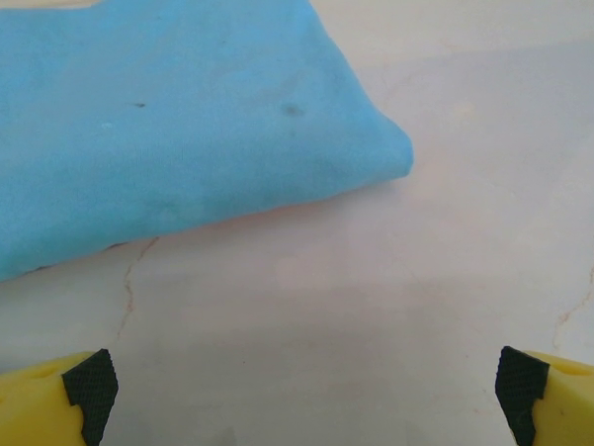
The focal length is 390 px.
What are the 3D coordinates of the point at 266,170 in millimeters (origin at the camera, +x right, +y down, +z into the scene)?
(-14, -23, 174)

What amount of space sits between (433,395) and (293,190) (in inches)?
3.97

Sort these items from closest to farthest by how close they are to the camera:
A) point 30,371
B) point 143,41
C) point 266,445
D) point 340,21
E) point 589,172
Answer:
point 30,371, point 266,445, point 589,172, point 143,41, point 340,21

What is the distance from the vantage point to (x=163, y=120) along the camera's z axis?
18.9 cm

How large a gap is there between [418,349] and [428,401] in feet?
0.064

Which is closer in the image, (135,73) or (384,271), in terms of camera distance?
(384,271)

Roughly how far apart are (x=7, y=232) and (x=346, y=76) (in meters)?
0.178

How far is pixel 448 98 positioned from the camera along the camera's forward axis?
0.239 metres

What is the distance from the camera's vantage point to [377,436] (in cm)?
13.9

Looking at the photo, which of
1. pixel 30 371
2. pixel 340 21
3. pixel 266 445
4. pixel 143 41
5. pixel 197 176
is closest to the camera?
pixel 30 371

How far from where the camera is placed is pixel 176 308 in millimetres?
173

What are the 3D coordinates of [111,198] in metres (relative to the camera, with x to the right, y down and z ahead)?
(-0.080, -0.011, 0.166)

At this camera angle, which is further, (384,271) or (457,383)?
(384,271)

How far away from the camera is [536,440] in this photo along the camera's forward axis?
0.079 metres

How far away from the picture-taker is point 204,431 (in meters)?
0.143

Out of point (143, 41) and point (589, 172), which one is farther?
point (143, 41)

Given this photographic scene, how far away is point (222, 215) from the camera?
0.174 metres

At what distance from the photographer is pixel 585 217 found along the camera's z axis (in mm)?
184

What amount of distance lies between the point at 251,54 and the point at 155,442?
0.642 feet

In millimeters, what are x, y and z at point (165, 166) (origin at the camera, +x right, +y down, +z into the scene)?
(-58, -25, 172)

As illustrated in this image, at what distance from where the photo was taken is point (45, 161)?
0.586 feet

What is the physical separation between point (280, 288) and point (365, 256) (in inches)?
1.65

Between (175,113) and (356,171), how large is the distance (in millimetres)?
93
